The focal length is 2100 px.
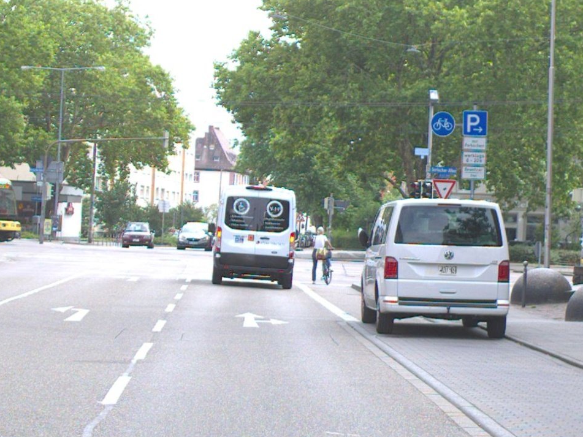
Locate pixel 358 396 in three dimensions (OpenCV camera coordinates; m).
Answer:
(0.59, 1.55, 18.48)

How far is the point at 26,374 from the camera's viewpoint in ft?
65.2

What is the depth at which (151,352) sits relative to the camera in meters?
23.6

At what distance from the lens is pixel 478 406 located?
1765cm

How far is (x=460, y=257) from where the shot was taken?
96.9ft

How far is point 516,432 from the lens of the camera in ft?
50.6

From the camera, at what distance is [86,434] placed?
14.5 metres

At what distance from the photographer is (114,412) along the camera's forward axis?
1606 cm

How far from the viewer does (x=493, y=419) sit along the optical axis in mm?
16487

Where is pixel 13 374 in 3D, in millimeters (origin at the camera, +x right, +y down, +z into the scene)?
(-2625, 1456, 19753)

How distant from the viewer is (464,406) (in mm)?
17670

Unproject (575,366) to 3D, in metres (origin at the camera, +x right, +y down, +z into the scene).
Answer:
(3.22, 1.66, 23.71)
